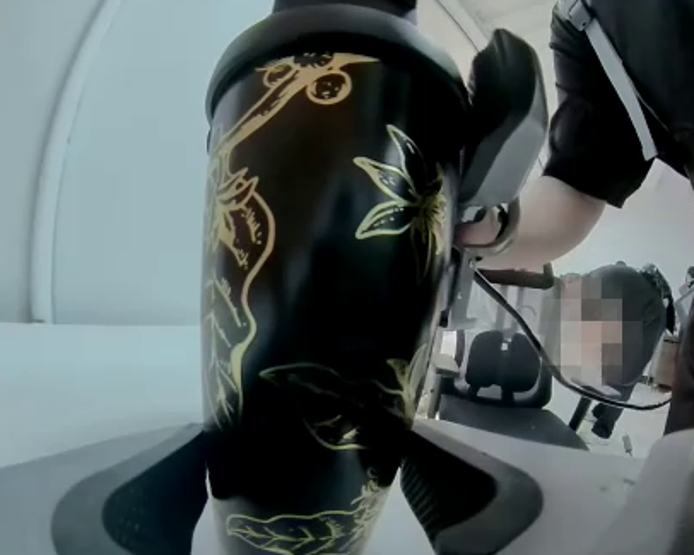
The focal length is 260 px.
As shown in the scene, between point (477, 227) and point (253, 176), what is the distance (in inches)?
5.12

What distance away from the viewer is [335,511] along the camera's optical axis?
0.237ft

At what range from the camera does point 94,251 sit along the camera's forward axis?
0.35 metres

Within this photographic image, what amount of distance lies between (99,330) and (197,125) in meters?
0.47

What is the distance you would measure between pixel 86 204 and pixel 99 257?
10.9cm

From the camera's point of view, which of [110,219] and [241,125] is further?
[110,219]

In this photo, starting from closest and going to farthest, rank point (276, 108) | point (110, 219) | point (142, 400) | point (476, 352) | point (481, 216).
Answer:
point (276, 108) → point (481, 216) → point (142, 400) → point (110, 219) → point (476, 352)

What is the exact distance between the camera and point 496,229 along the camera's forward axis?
5.82 inches

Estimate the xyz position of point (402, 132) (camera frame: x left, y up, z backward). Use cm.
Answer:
(-1.6, 4.1, -6.9)

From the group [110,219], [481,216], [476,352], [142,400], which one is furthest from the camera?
[476,352]

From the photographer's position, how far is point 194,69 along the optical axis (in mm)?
443

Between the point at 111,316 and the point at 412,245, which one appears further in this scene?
the point at 111,316

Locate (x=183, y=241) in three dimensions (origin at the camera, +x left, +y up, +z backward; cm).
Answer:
(33.5, 8.1, -46.7)

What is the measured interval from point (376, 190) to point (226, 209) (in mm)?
43

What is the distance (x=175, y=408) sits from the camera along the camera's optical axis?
0.648 feet

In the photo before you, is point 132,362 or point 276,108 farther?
point 132,362

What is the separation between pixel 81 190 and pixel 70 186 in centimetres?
2.3

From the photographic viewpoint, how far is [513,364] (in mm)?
981

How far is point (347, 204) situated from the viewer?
65mm

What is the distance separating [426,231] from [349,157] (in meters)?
0.03

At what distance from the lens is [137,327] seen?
0.38m

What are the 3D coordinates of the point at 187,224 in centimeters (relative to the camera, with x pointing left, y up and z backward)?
(32.8, 11.8, -47.0)

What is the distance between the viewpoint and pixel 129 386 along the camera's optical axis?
0.650 ft
